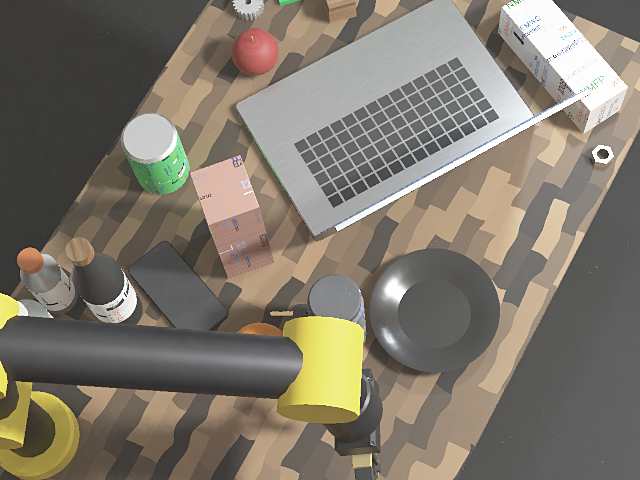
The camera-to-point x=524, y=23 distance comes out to 1.7 meters.
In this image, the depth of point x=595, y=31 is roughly 1.7 meters.
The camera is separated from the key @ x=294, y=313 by 1.6 meters.
